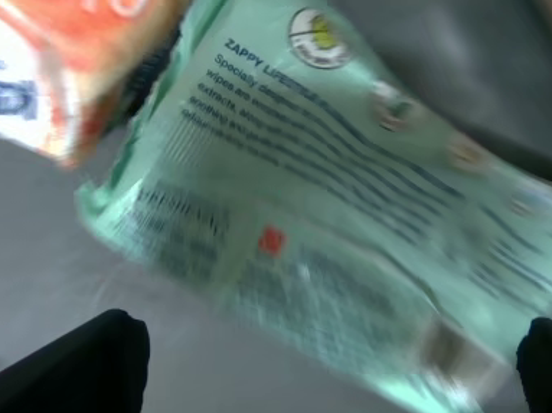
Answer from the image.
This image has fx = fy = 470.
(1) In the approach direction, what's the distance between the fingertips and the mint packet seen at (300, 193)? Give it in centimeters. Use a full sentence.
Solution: The forward distance from the fingertips along the tool axis to the mint packet seen at (300, 193) is 1.7 centimeters.
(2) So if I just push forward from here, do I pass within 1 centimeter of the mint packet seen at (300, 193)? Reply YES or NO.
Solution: NO
